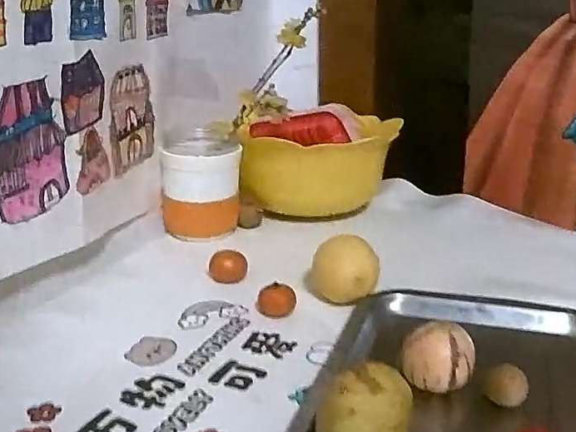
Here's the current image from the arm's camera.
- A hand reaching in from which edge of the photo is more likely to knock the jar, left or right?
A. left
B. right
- A. left
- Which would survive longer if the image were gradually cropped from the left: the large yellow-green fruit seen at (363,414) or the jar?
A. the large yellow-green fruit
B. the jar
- A. the large yellow-green fruit
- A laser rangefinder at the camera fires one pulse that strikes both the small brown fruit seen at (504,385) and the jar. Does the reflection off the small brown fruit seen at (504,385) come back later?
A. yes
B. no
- B. no
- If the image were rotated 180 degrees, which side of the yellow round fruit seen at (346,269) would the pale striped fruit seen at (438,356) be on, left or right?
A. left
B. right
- A. left
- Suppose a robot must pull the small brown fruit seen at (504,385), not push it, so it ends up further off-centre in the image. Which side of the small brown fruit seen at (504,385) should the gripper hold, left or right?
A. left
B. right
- B. right
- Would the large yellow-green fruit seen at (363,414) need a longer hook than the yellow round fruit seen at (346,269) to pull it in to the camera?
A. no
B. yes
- A. no
